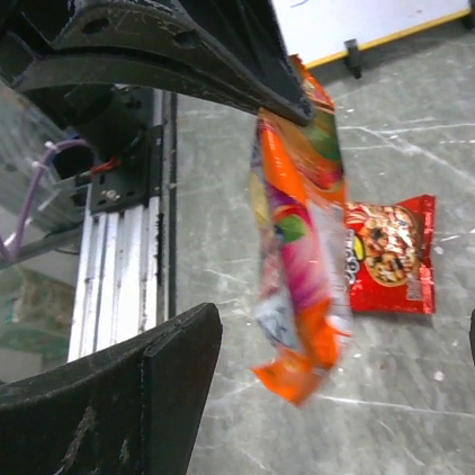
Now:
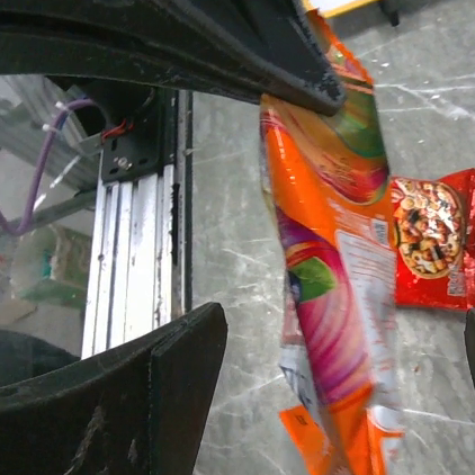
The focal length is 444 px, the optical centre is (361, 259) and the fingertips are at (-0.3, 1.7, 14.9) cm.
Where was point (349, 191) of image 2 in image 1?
[316, 180]
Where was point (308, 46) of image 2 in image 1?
[291, 78]
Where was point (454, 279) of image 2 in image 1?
[412, 286]
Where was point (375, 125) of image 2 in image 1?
[334, 137]
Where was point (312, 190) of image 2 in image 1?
[292, 172]
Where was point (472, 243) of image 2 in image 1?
[426, 256]
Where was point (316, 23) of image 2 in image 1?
[296, 63]
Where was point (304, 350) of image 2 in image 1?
[285, 291]
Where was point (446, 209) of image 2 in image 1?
[404, 228]
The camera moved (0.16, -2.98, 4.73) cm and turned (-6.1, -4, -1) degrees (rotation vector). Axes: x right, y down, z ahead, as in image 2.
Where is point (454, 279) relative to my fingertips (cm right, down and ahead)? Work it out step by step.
Same point in image 1: (412, 286)
Lens distortion: small
Corrected for the turn = (412, 286) rotated by (6.1, 4, 1) degrees = (444, 240)
Disparity in y = 240 - 279 = -39 px
Pixels from centre = 240 - 259 = -19 px
Depth = (focal length * move down - pixels from centre * move ahead) / disparity = (444 * (-2.98) - (-19) * 4.73) / (-39) = (-1323.12 - (-89.87)) / (-39) = -1233.25 / (-39) = 31.6 cm
Right of the camera = (x - centre x) * depth / focal length = (454 - 361) * 31.6 / 444 = 6.6 cm
Down from the camera = (y - centre y) * depth / focal length = (279 - 259) * 31.6 / 444 = 1.4 cm
From the fingertips = (right, down, depth) - fingertips = (6.6, 1.4, 31.6) - (-0.3, 1.7, 14.9) = (6.9, -0.3, 16.7) cm
Between the fingers? no
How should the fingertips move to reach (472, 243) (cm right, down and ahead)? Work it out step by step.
Same point in image 1: (426, 256)
Lens distortion: small
Corrected for the turn = (426, 256) rotated by (6.1, 4, 1) degrees = (459, 210)
Disparity in y = 210 - 243 = -33 px
Pixels from centre = 210 - 259 = -49 px
Depth = (focal length * move down - pixels from centre * move ahead) / disparity = (444 * (-2.98) - (-49) * 4.73) / (-33) = (-1323.12 - (-231.77)) / (-33) = -1091.35 / (-33) = 33.1 cm
Right of the camera = (x - centre x) * depth / focal length = (472 - 361) * 33.1 / 444 = 8.3 cm
Down from the camera = (y - centre y) * depth / focal length = (243 - 259) * 33.1 / 444 = -1.2 cm
From the fingertips = (right, down, depth) - fingertips = (8.3, -1.2, 33.1) - (-0.3, 1.7, 14.9) = (8.6, -2.9, 18.2) cm
Between the fingers? no
